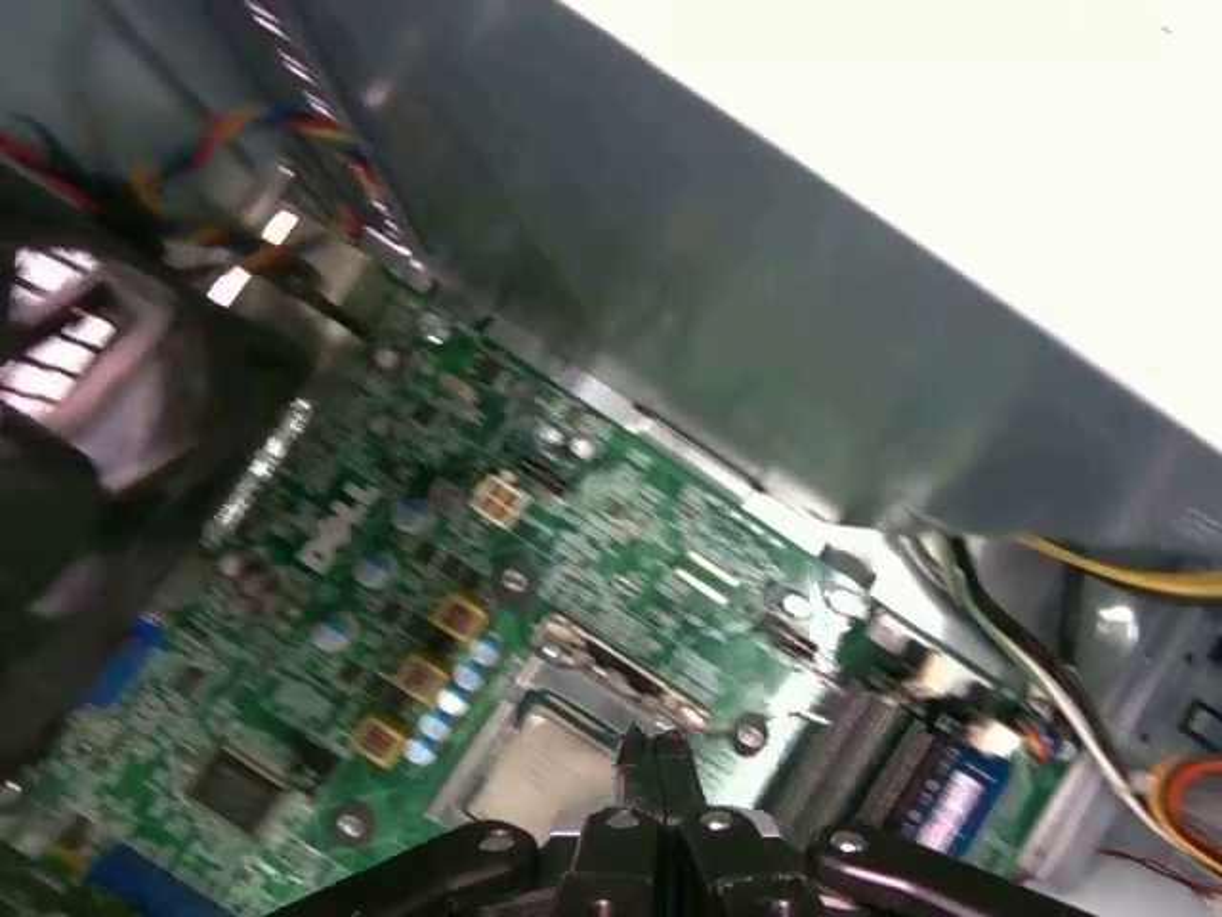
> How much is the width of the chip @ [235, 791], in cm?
2.0 cm
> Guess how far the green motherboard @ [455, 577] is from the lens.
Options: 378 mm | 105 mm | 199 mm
199 mm
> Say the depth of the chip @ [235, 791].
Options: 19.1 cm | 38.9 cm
19.1 cm
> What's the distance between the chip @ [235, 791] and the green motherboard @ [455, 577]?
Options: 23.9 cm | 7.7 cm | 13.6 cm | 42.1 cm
7.7 cm
